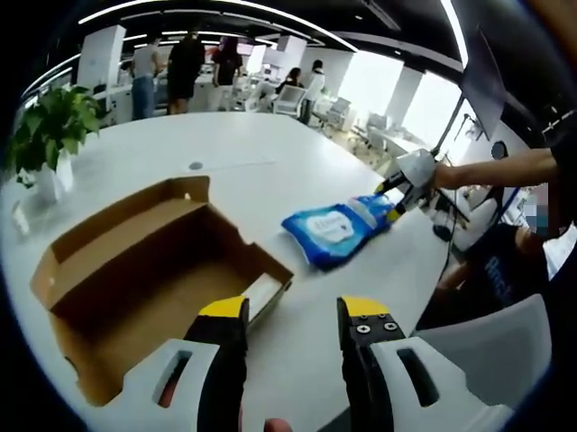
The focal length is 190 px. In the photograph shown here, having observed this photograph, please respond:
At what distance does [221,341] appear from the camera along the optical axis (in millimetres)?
61

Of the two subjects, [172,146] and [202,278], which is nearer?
[202,278]

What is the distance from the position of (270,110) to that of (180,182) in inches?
120.25

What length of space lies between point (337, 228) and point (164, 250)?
30.1cm

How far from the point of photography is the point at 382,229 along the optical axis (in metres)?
0.44

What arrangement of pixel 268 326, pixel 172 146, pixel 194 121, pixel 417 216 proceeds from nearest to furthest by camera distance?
pixel 268 326 < pixel 172 146 < pixel 417 216 < pixel 194 121

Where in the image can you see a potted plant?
(50, 125)

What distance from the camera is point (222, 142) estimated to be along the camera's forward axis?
1.945ft

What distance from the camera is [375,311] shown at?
0.273 feet

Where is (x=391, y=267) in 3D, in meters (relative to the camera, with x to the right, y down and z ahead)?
(0.212, 0.116, 0.370)

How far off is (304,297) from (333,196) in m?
0.31

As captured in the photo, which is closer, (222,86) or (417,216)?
(417,216)

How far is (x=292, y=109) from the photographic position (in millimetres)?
2745

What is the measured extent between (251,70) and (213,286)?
4.99 metres

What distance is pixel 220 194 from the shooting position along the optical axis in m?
0.40

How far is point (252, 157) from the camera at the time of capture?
558 mm

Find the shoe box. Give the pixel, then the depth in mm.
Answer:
[136, 270], 173 mm

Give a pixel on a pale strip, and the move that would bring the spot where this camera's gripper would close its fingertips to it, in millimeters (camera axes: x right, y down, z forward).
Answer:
[265, 292], offset (-31, 36, 76)

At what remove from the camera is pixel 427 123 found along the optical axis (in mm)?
3446

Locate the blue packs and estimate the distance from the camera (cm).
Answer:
(335,230), 35.8 cm

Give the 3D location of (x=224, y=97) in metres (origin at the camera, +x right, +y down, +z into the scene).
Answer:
(-1.077, -1.785, 2.356)
